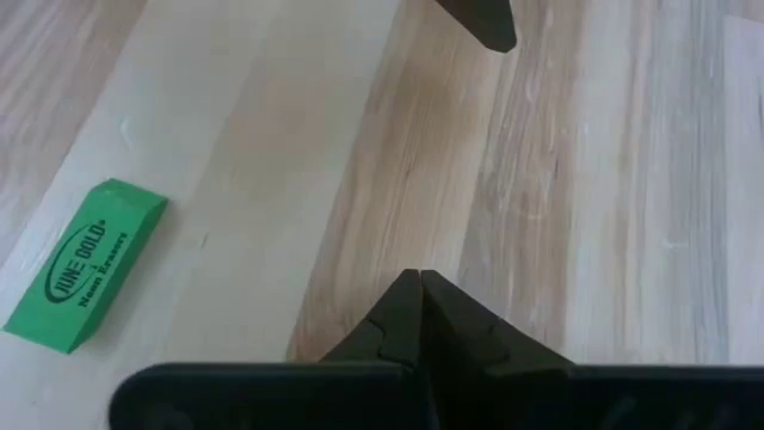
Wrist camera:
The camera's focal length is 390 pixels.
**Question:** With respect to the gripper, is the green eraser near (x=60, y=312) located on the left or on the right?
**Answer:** Left, that's it.

